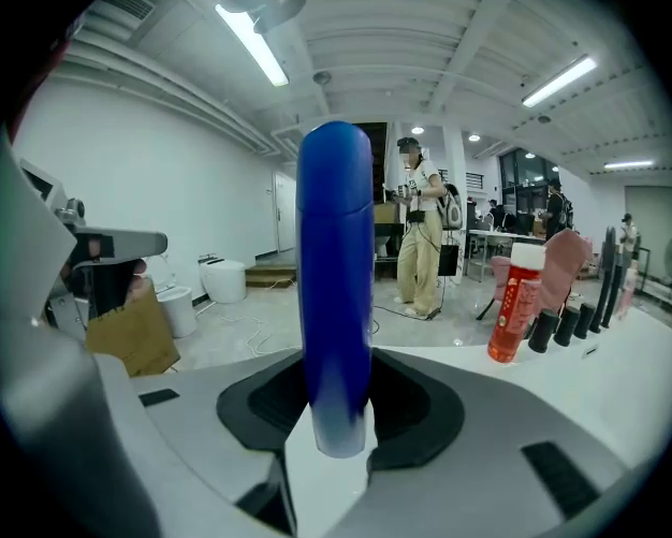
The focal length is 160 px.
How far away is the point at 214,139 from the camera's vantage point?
5.677ft

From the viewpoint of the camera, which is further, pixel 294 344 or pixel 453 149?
pixel 453 149

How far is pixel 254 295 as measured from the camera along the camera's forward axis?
2080mm

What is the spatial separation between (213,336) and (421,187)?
222.6 cm

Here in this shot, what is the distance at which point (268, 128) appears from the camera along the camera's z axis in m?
2.427

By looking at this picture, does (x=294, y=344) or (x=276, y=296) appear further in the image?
(x=276, y=296)

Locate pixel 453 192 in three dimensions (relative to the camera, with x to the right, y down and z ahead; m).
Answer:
(1.011, -0.656, 1.121)

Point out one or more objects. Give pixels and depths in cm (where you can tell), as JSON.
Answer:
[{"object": "tall blue bottle", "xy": [333, 265]}, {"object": "red bottle", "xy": [514, 301]}, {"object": "person", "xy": [420, 238], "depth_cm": 129.5}]

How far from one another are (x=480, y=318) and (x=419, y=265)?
0.815 m

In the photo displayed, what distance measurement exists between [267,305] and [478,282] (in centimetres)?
305.9

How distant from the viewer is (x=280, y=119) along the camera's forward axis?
219.5 cm

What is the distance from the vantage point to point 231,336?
1.205 meters

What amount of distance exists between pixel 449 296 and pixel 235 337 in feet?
7.598

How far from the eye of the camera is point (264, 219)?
3.379 m

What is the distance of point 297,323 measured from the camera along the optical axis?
1.422 metres

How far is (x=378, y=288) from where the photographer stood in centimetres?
217.4

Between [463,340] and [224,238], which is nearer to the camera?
[463,340]

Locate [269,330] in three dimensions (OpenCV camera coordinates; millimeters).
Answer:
(-580, 537, 1319)
